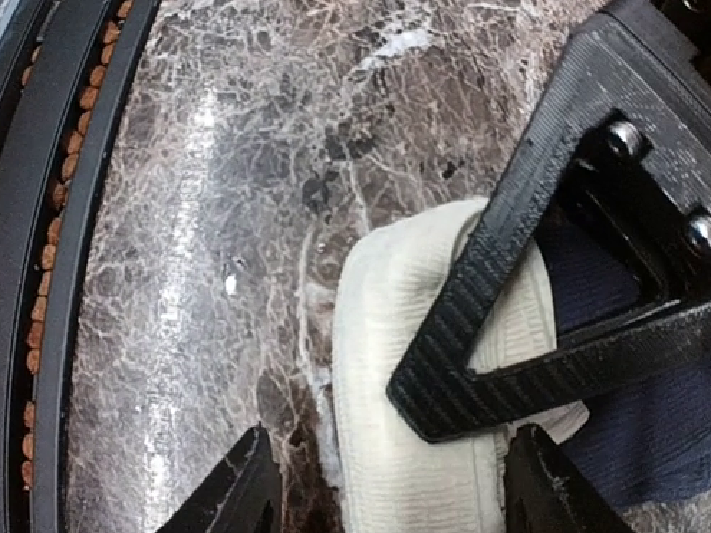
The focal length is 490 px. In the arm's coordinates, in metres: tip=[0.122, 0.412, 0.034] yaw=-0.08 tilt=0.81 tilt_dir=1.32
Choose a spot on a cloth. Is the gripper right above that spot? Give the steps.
Cloth: at (421, 503)
Going straight down, the gripper lands at: (391, 473)
Error right in the picture ≈ 0.004 m
Error up in the picture ≈ -0.005 m
Picture right, in the arm's axes = (cos(yaw), sin(yaw)) = (cos(-0.08), sin(-0.08)) = (0.997, -0.080)
Picture up, in the arm's axes = (-sin(yaw), cos(yaw)) = (0.080, 0.997)
Move = error right × picture right + error up × picture up = 0.004 × (0.997, -0.080) + (-0.005) × (0.080, 0.997) = (0.004, -0.005) m
New position = tip + move = (0.122, 0.412) + (0.004, -0.005) = (0.126, 0.407) m
Length of the move = √(0.004² + (-0.005)²) = 0.006 m
Lined up (within 0.02 m)? 0.006 < 0.02, so yes
